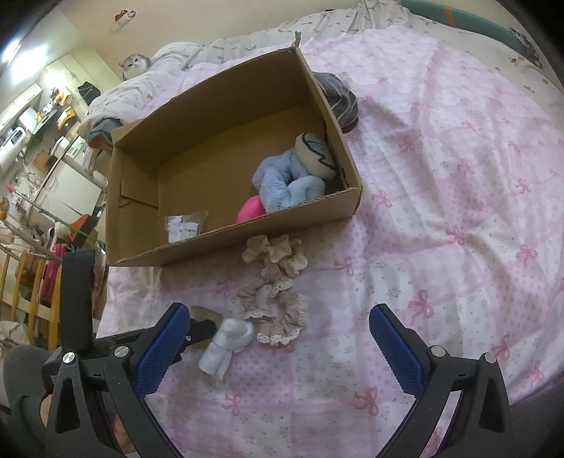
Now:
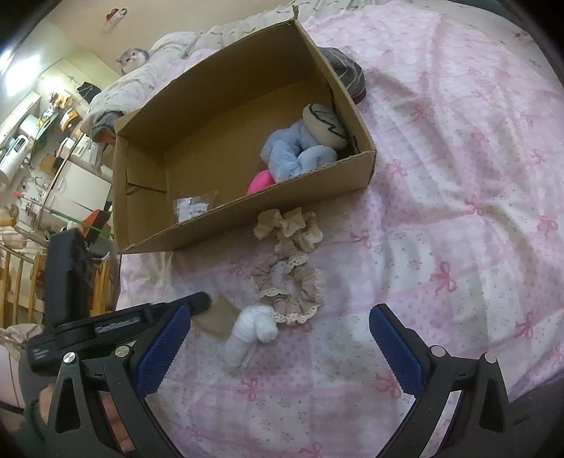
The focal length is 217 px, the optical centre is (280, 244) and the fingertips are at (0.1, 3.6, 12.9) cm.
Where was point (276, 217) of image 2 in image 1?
[264, 243]
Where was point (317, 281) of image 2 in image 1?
[300, 306]
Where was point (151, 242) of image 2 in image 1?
[142, 258]
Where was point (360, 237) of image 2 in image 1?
[343, 265]
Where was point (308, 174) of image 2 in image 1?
[296, 207]
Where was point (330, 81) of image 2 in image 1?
[323, 113]
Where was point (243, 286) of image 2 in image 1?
[229, 306]
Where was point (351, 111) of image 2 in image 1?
[341, 144]
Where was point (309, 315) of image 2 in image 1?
[292, 337]
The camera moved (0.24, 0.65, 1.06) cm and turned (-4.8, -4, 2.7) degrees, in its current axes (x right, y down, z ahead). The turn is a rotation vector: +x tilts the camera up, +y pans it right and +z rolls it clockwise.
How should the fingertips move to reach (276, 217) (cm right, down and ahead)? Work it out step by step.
In image 1: (264, 243)
Lens distortion: small
Without the rotation = (264, 243) rotated by (4.8, 4, -2.7) degrees = (279, 225)
Parallax in y = 225 - 217 = 8 px, too small to triangulate
Depth by eye: about 19.1 cm
Right of the camera = (x - centre x) * depth / focal length = (276 - 280) * 19.1 / 217 = -0.4 cm
Down from the camera = (y - centre y) * depth / focal length = (217 - 244) * 19.1 / 217 = -2.4 cm
From the fingertips = (right, down, depth) - fingertips = (-0.4, -2.4, 19.1) - (0.1, 3.6, 12.9) = (-0.5, -6.0, 6.2) cm
Is that point where the fingertips would close? no
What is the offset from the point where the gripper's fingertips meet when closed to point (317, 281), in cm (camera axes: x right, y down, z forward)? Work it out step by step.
In image 1: (300, 306)
Lens distortion: small
Without the rotation = (300, 306) rotated by (4.8, 4, -2.7) degrees = (317, 286)
Parallax in y = 286 - 281 = 5 px, too small to triangulate
Depth by eye: about 16.5 cm
Right of the camera = (x - centre x) * depth / focal length = (317 - 280) * 16.5 / 217 = 2.8 cm
Down from the camera = (y - centre y) * depth / focal length = (281 - 244) * 16.5 / 217 = 2.8 cm
From the fingertips = (right, down, depth) - fingertips = (2.8, 2.8, 16.5) - (0.1, 3.6, 12.9) = (2.7, -0.8, 3.6) cm
Is that point where the fingertips would close? no
